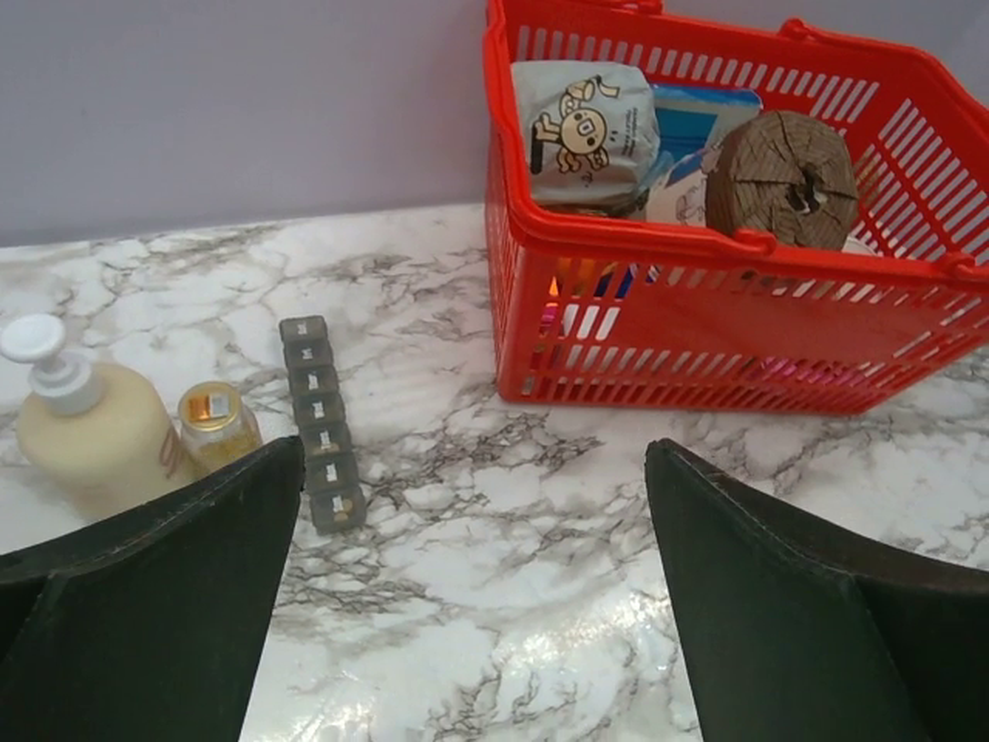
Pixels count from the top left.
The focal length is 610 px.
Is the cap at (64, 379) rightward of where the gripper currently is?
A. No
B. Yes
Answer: A
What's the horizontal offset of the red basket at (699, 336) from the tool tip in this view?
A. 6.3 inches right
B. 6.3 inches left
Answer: A
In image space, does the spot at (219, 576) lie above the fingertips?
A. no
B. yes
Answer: A
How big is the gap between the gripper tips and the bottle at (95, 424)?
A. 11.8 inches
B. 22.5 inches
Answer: A
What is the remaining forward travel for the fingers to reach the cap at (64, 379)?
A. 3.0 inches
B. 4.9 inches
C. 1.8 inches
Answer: B
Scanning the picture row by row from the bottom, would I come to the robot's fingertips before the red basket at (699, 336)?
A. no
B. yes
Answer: B
